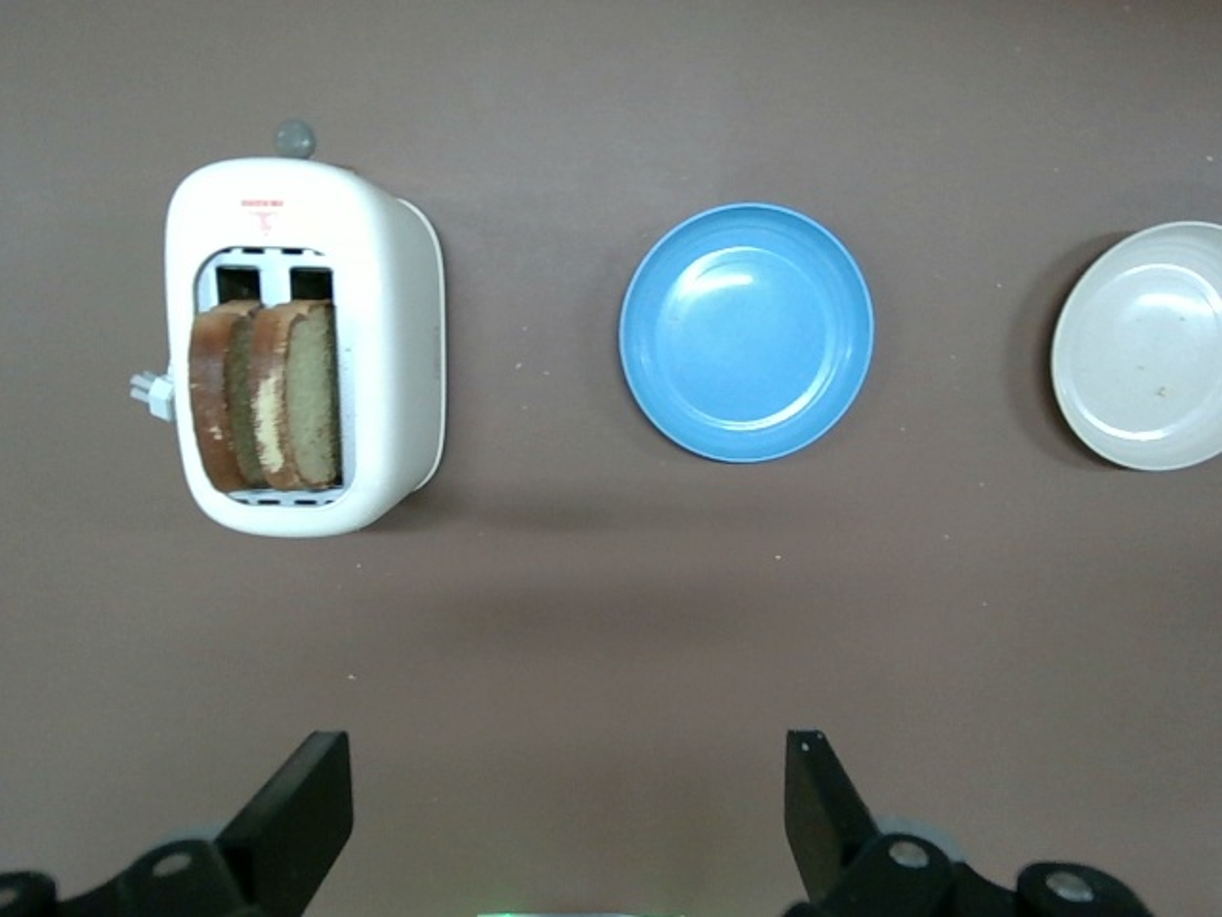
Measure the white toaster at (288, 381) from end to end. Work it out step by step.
Actual size: about 21.8 cm
Opposite edges: (284, 536), (295, 159)
Apparent size = sqrt((295 - 284)^2 + (536 - 159)^2) = 377 px
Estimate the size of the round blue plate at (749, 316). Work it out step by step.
Actual size: about 19.7 cm
Opposite edges: (746, 205), (746, 461)
Apparent size = 461 - 205 = 256 px
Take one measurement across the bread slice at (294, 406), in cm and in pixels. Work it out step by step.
Actual size: about 9.9 cm
Opposite edges: (289, 302), (298, 488)
Apparent size = sqrt((298 - 289)^2 + (488 - 302)^2) = 186 px
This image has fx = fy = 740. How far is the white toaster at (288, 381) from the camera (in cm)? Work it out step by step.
Distance = focal length * actual size / apparent size = 740 * 21.8 / 377 = 42.8 cm
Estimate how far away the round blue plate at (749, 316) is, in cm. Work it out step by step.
Distance = focal length * actual size / apparent size = 740 * 19.7 / 256 = 56.9 cm
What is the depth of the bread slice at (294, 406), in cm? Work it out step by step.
Distance = focal length * actual size / apparent size = 740 * 9.9 / 186 = 39.4 cm
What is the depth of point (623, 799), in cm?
66.9
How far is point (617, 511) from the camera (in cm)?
61.9
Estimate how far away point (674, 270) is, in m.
0.574
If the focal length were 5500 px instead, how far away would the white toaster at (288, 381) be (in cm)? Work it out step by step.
Distance = focal length * actual size / apparent size = 5500 * 21.8 / 377 = 318.0 cm
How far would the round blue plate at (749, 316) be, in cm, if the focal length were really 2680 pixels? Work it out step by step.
Distance = focal length * actual size / apparent size = 2680 * 19.7 / 256 = 206.2 cm
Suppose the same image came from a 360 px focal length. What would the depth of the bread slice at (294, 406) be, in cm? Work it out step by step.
Distance = focal length * actual size / apparent size = 360 * 9.9 / 186 = 19.2 cm
